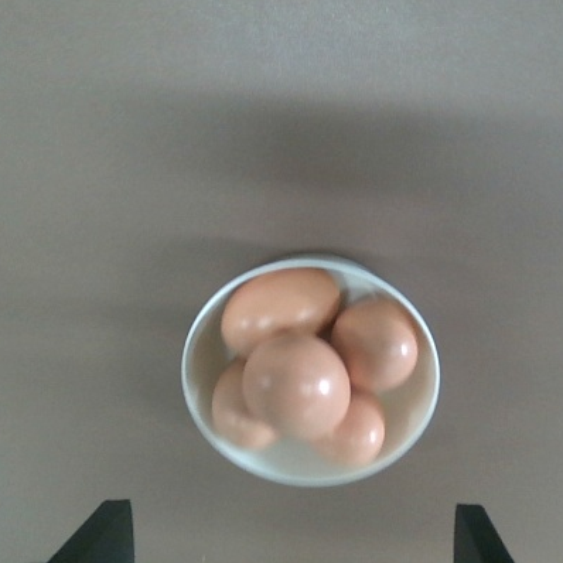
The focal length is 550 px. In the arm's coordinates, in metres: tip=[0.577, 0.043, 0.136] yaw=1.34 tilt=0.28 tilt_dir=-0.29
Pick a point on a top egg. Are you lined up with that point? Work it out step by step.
Top egg: pixel (296, 384)
Spot straight below the gripper: (310, 396)
Offset right in the picture ≈ -0.005 m
Offset up in the picture ≈ 0.006 m
Picture right, in the arm's axes = (cos(yaw), sin(yaw)) = (cos(1.34), sin(1.34)) = (0.229, 0.973)
Picture up, in the arm's axes = (-sin(yaw), cos(yaw)) = (-0.973, 0.229)
Move = offset right × picture right + offset up × picture up = -0.005 × (0.229, 0.973) + 0.006 × (-0.973, 0.229) = (-0.007, -0.003) m
Goal = tip + move = (0.577, 0.043) + (-0.007, -0.003) = (0.570, 0.040) m
Length of the move = √((-0.007)² + (-0.003)²) = 0.008 m
Lined up (within 0.02 m)? 0.008 < 0.02, so yes
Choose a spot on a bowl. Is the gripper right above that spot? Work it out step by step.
Bowl: pixel (306, 473)
Spot straight below the gripper: (310, 396)
Offset right in the picture ≈ -0.005 m
Offset up in the picture ≈ -0.061 m
Picture right, in the arm's axes = (cos(yaw), sin(yaw)) = (cos(1.34), sin(1.34)) = (0.229, 0.973)
Picture up, in the arm's axes = (-sin(yaw), cos(yaw)) = (-0.973, 0.229)
Move = offset right × picture right + offset up × picture up = -0.005 × (0.229, 0.973) + (-0.061) × (-0.973, 0.229) = (0.058, -0.019) m
Goal = tip + move = (0.577, 0.043) + (0.058, -0.019) = (0.635, 0.024) m
Length of the move = √(0.058² + (-0.019)²) = 0.061 m
Lined up (within 0.02 m)? 0.061 ≥ 0.02, so no
